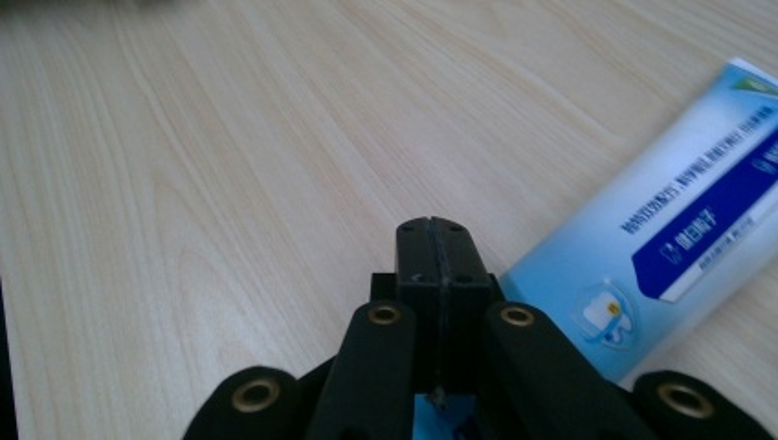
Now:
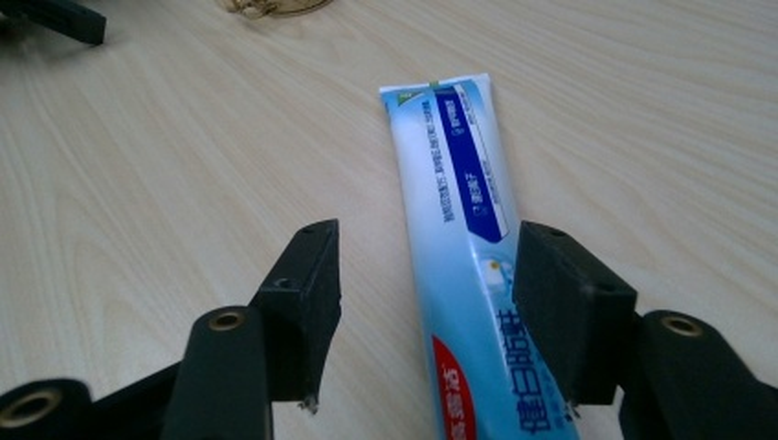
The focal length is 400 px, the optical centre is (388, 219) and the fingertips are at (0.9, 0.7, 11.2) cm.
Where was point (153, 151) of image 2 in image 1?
[267, 135]
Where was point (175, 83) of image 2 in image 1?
[290, 46]
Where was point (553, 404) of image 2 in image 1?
out of view
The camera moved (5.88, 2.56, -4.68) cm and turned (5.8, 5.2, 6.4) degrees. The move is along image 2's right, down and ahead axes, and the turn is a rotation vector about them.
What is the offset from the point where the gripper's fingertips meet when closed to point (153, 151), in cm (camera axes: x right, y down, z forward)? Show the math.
Match in image 1: (267, 135)
Lens distortion: small
Without the rotation = (267, 135) rotated by (-5.8, -5.2, -6.4) degrees = (222, 191)
Disparity in x = 222 - 153 = 69 px
Pixels from centre = 222 - 388 = -166 px
Depth = (focal length · move right - pixels from centre · move ahead) / disparity = (400 · 5.88 - (-166) · (-4.68)) / 69 = (2352 - 776.88) / 69 = 1575.12 / 69 = 22.8 cm
Right of the camera = (x - centre x) · depth / focal length = (153 - 388) · 22.8 / 400 = -13.4 cm
Down from the camera = (y - centre y) · depth / focal length = (151 - 219) · 22.8 / 400 = -3.9 cm
From the fingertips = (right, down, depth) - fingertips = (-13.4, -3.9, 22.8) - (0.9, 0.7, 11.2) = (-14.3, -4.6, 11.6) cm
Between the fingers? no
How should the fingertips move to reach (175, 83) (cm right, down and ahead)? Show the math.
Match in image 1: (290, 46)
Lens distortion: small
Without the rotation = (290, 46) rotated by (-5.8, -5.2, -6.4) degrees = (238, 102)
Disparity in x = 238 - 175 = 63 px
Pixels from centre = 238 - 388 = -150 px
Depth = (focal length · move right - pixels from centre · move ahead) / disparity = (400 · 5.88 - (-150) · (-4.68)) / 63 = (2352 - 702) / 63 = 1650 / 63 = 26.2 cm
Right of the camera ≈ -14.1 cm
Down from the camera ≈ -9.0 cm
From the fingertips = (right, down, depth) - fingertips = (-14.1, -9.0, 26.2) - (0.9, 0.7, 11.2) = (-15.0, -9.7, 15.0) cm
Between the fingers? no
